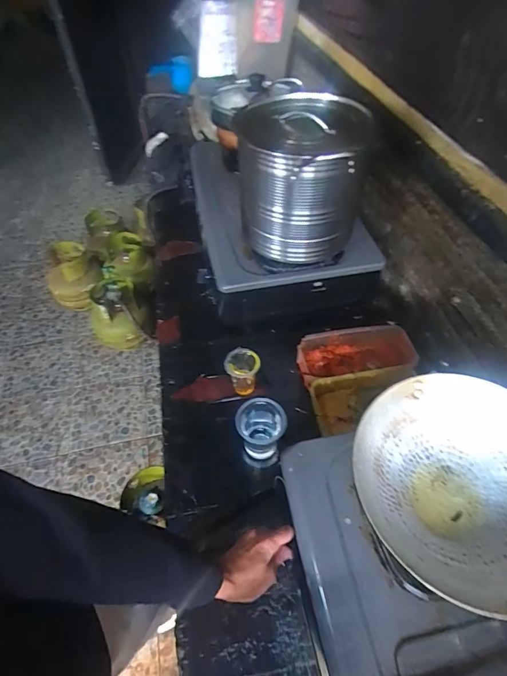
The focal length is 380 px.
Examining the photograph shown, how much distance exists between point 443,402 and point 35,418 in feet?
4.949

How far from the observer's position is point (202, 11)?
1575 millimetres

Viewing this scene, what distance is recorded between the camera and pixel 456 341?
0.853 meters

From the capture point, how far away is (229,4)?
146.2 centimetres

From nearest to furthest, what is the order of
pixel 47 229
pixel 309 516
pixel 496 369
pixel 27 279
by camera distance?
pixel 309 516 → pixel 496 369 → pixel 27 279 → pixel 47 229

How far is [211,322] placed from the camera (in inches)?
39.11

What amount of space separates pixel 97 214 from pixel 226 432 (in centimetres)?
157.4

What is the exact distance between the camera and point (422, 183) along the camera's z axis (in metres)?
0.900

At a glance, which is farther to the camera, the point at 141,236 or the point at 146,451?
the point at 141,236

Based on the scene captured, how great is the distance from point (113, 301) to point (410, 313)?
3.707 feet

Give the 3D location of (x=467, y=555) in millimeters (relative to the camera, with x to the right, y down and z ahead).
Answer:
(271, 275, 487)

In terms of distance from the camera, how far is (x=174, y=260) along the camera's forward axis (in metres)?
1.141

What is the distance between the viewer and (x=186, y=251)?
3.809 feet

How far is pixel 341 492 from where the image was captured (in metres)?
0.574

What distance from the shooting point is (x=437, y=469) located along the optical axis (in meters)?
0.563

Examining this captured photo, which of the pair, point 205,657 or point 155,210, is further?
point 155,210

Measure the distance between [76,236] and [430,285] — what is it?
1.995 m

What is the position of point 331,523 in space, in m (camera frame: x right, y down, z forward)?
(0.112, 0.265, 0.549)

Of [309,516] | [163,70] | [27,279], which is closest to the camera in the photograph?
[309,516]

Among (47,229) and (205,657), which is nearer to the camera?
(205,657)

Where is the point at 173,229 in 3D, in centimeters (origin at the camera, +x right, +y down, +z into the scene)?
(-26.3, -35.9, 126.6)

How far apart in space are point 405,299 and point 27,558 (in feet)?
3.281

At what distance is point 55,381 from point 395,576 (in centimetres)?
153.2
